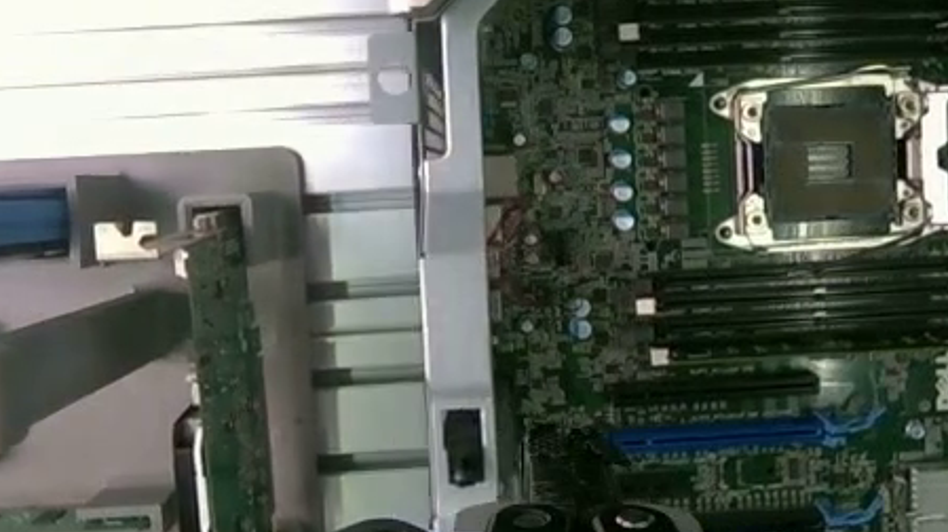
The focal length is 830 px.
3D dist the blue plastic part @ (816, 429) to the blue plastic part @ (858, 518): 0.043m
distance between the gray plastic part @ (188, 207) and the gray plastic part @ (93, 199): 0.046m
